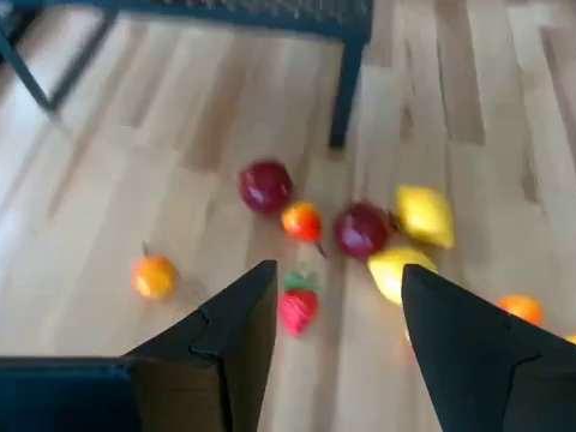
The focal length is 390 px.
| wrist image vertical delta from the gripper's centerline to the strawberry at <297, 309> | Down 11cm. |
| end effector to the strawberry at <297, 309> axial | 15cm. |
